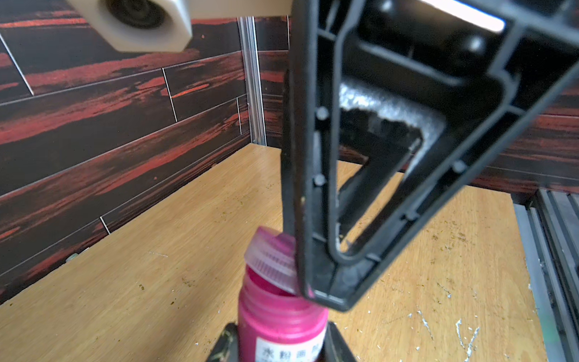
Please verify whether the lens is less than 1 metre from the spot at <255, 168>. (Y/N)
Y
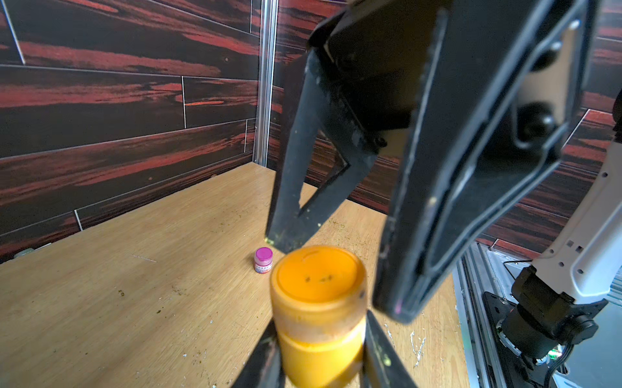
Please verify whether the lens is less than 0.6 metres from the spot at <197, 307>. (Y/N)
Y
